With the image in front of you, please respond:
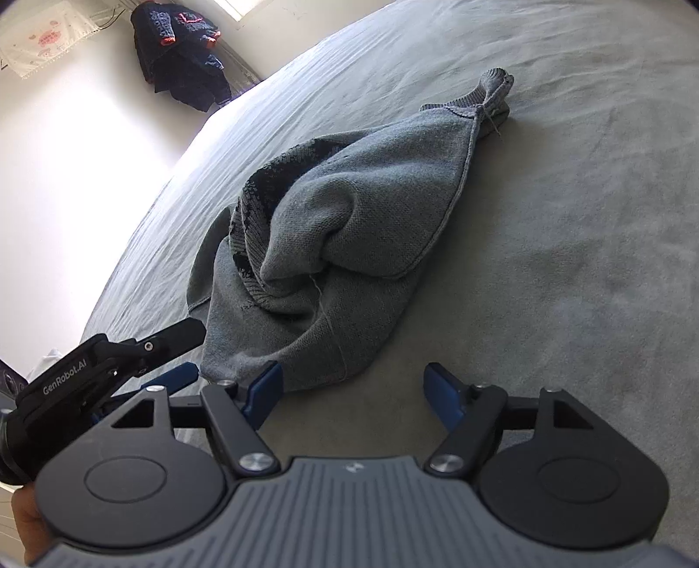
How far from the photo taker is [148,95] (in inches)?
68.34

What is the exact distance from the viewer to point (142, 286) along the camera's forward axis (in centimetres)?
59.0

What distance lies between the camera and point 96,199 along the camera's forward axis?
1.426m

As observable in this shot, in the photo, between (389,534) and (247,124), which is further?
(247,124)

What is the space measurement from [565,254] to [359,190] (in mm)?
109

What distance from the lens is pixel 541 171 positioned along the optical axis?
17.0cm

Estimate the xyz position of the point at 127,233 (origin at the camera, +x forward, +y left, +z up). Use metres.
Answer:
(1.602, 1.364, 0.340)

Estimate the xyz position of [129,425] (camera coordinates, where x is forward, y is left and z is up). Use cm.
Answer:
(6.3, 5.8, -3.5)

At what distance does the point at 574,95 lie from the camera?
0.181 m

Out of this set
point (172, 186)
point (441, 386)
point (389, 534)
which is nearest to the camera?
point (389, 534)

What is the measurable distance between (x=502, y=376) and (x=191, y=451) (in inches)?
4.85

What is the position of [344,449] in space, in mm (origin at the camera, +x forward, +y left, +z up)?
(154, 4, -83)

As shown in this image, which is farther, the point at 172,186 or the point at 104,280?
the point at 104,280

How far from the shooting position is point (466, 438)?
65 millimetres

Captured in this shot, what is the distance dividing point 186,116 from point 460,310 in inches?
103.95

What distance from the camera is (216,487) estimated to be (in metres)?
0.045

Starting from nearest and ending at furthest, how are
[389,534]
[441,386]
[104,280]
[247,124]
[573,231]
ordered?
1. [389,534]
2. [441,386]
3. [573,231]
4. [247,124]
5. [104,280]

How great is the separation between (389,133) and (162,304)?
421 millimetres

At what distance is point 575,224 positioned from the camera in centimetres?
13.9

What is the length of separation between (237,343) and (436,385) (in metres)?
0.152

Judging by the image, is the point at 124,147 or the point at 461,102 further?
the point at 124,147

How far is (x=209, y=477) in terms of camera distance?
1.87 inches

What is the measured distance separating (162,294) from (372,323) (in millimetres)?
437
